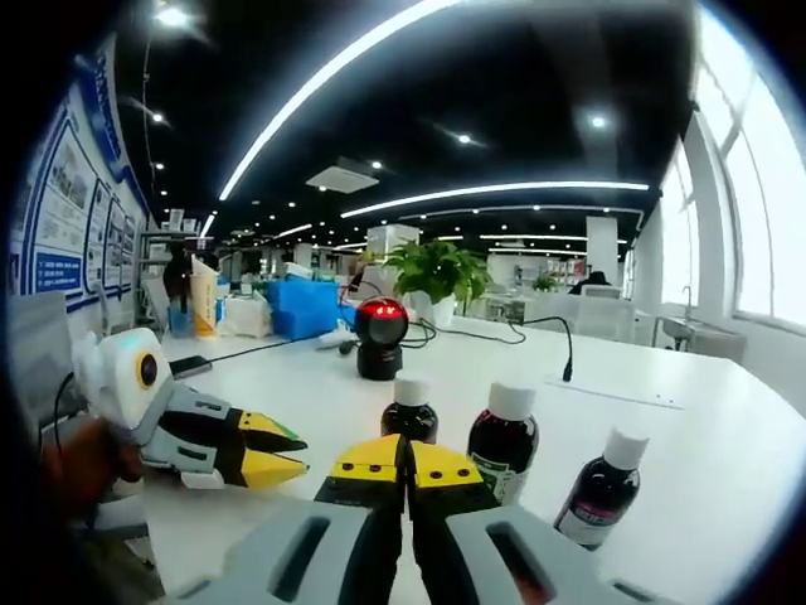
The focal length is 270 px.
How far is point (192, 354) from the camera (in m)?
0.422
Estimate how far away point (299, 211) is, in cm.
527.0
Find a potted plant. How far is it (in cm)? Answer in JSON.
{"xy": [441, 274], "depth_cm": 85.5}
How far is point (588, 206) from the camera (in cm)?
390.2
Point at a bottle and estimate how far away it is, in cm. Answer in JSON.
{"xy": [501, 444], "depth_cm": 14.0}
